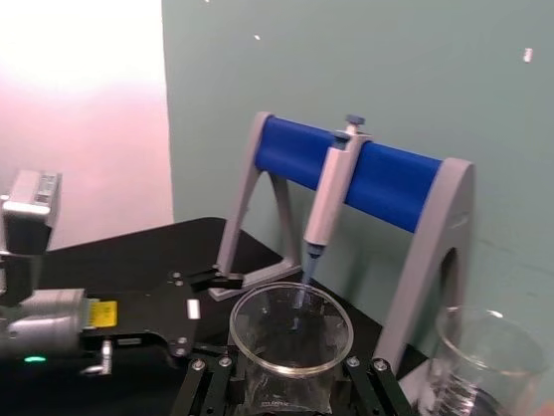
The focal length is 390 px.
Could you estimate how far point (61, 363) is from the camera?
1.475 feet

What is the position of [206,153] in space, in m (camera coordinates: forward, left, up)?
(0.888, 0.161, 0.123)

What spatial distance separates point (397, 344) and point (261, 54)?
0.505 metres

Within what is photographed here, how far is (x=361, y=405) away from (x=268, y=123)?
424 millimetres

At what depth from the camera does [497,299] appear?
41.8 centimetres

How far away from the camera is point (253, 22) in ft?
2.160

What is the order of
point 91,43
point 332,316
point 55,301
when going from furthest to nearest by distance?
point 91,43 → point 55,301 → point 332,316

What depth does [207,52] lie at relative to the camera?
79.7 centimetres

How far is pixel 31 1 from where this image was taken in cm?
77.2

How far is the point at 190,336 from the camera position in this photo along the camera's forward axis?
0.336 meters

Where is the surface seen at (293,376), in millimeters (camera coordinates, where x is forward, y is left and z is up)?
(142, -6, -61)

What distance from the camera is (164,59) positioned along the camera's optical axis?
965mm

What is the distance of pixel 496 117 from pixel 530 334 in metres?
0.208

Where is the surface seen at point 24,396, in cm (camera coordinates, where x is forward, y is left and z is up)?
(40.5, 26.8, -20.0)

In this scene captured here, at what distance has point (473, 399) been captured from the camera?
34.5 centimetres

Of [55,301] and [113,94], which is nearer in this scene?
[55,301]

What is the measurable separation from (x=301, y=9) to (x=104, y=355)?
1.671ft

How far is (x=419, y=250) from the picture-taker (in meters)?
0.346

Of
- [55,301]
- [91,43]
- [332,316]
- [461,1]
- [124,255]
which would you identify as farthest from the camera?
[91,43]

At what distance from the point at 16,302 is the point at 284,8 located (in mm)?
526

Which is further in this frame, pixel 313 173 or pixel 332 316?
pixel 313 173

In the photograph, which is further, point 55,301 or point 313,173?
point 313,173
